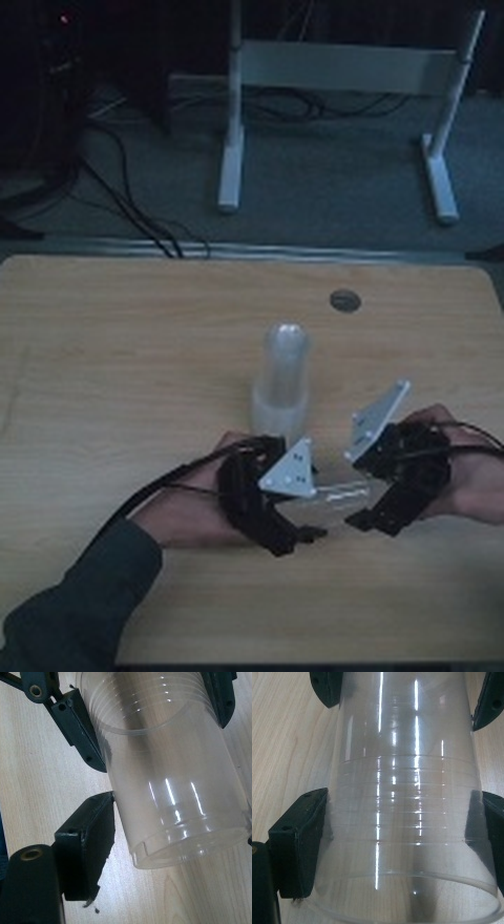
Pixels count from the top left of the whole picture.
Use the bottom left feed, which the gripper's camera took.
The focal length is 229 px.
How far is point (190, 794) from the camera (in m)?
0.09
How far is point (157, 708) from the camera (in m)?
0.10
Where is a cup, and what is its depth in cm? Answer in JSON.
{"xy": [174, 777], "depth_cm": 9.1}
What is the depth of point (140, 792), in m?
0.09
